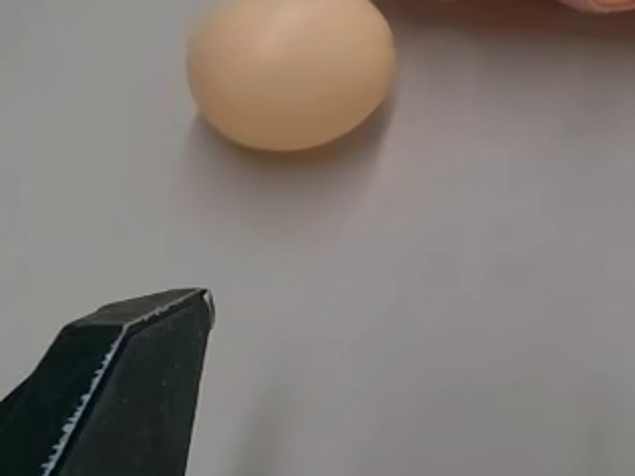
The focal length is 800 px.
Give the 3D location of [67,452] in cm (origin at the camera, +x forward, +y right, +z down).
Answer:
(6.2, -1.9, 1.6)

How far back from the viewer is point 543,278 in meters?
0.193

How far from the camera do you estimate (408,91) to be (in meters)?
0.210

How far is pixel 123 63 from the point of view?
205 millimetres

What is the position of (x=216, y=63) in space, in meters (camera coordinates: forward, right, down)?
(0.181, -0.022, -0.039)

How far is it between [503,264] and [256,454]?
0.246 feet

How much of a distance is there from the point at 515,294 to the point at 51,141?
0.384ft

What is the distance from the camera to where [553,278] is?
0.193m

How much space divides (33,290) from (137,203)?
0.030 metres

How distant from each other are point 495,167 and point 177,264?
0.274ft

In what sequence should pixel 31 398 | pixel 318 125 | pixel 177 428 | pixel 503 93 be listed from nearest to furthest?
pixel 31 398 < pixel 177 428 < pixel 318 125 < pixel 503 93

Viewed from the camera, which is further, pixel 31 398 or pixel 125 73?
pixel 125 73

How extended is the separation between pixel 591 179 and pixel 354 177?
0.064 m

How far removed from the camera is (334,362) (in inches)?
7.12

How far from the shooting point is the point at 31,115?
0.648 ft

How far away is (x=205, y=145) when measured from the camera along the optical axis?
19.8 cm

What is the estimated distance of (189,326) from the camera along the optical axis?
0.095 m

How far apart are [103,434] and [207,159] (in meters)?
0.134

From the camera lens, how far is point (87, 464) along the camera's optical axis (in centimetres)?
6.5

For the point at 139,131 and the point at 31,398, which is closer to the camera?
the point at 31,398

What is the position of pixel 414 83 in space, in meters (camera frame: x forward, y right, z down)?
(0.211, 0.026, -0.041)

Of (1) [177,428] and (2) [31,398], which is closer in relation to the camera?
(2) [31,398]

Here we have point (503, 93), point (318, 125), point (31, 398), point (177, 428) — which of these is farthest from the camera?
point (503, 93)
